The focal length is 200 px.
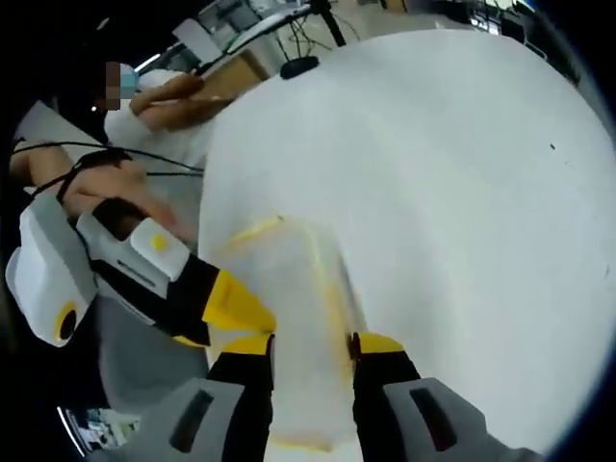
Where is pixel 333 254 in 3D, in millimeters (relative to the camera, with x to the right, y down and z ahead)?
(23, 18, 209)

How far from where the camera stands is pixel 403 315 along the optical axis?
0.16 m

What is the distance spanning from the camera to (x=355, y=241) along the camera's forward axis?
8.02 inches

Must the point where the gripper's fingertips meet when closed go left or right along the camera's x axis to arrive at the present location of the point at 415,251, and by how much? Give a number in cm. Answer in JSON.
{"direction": "right", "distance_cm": 8.7}

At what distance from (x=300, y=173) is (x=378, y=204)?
0.371 feet

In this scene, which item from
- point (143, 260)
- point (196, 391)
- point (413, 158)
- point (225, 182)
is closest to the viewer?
point (196, 391)

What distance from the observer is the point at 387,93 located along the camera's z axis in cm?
24.6

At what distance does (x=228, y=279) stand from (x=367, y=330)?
14.0cm

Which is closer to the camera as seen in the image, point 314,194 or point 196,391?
point 196,391

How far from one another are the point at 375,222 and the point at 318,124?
185 mm

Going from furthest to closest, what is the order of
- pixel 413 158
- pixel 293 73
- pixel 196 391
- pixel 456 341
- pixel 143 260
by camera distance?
pixel 293 73
pixel 413 158
pixel 456 341
pixel 143 260
pixel 196 391

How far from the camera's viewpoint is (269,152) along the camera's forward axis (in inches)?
11.95

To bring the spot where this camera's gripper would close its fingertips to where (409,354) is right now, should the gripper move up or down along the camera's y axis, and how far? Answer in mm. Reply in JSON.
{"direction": "down", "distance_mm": 52}

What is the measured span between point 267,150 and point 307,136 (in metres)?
0.07

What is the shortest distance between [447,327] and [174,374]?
1.169 ft

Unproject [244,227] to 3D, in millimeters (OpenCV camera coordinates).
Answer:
(-92, -14, 275)

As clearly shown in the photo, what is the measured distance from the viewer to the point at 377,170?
0.22 meters

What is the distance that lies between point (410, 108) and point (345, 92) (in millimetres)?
121

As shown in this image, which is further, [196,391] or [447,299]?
[447,299]

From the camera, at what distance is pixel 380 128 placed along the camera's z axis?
23.1 centimetres

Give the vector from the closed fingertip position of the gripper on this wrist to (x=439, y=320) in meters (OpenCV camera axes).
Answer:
(0.105, 0.020, 0.019)

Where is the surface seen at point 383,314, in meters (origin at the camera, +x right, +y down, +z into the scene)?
(0.067, 0.071, 0.171)

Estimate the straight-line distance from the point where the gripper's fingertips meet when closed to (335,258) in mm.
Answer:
87

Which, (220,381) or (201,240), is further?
(201,240)

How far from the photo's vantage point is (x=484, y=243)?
0.476ft

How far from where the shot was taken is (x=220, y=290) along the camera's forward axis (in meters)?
0.09

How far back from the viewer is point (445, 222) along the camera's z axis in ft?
0.56
